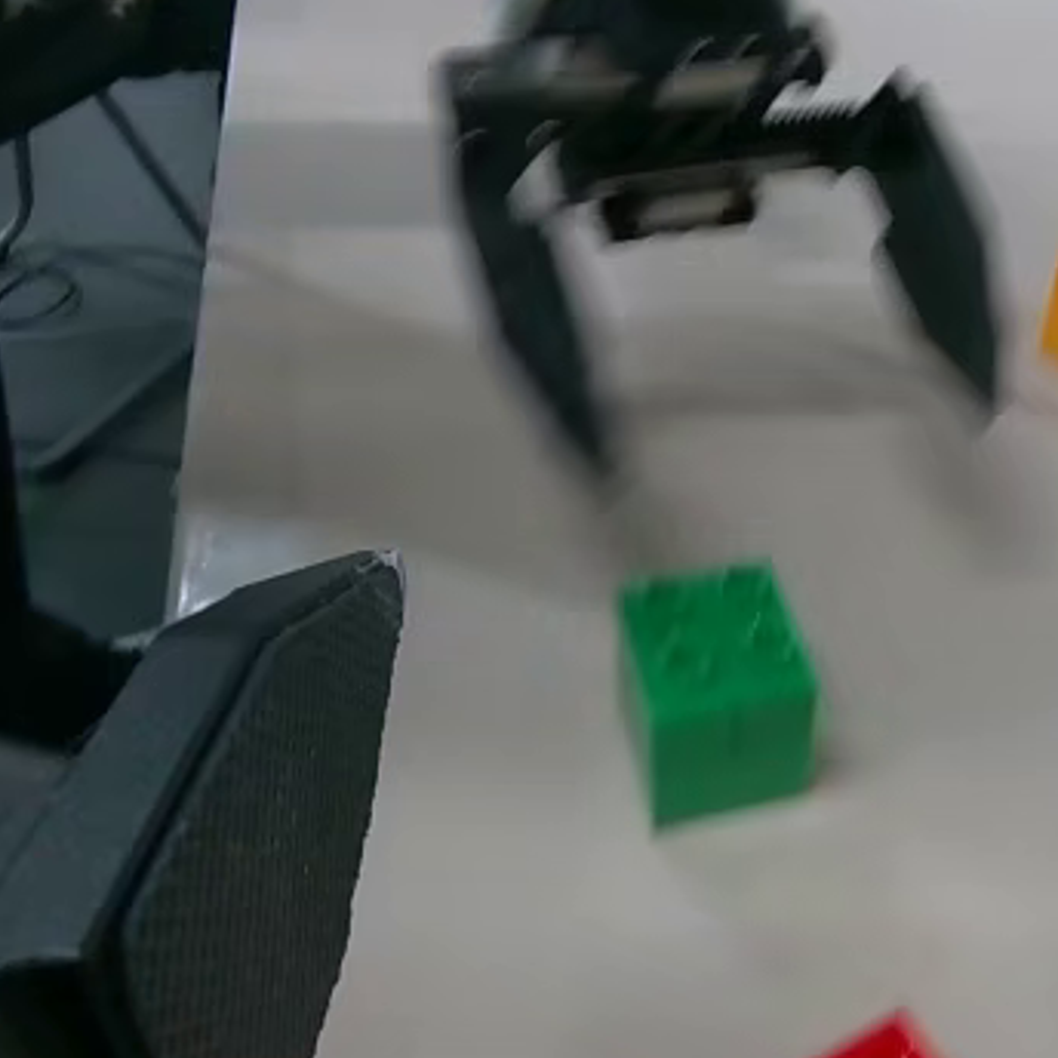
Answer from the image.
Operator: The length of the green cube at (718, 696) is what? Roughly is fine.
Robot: 0.04 metres
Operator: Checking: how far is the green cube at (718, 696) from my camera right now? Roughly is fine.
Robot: 0.21 metres
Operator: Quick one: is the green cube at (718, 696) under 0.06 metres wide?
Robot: yes
